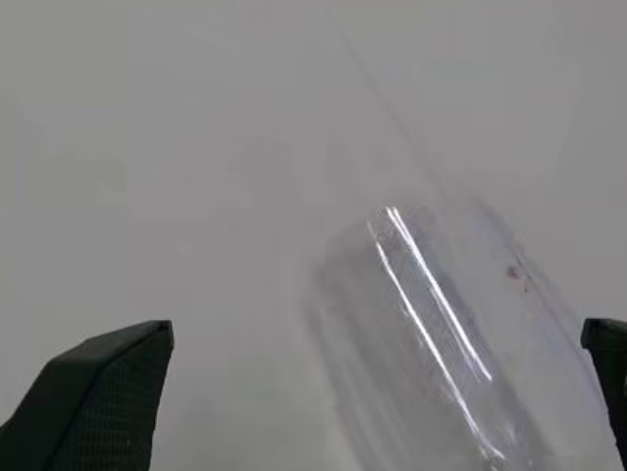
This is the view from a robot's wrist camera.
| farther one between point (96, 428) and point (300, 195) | point (300, 195) |
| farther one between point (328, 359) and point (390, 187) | point (390, 187) |
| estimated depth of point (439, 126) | 11.0 inches |
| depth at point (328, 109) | 10.2 inches |
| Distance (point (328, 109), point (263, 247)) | 3.0 inches |
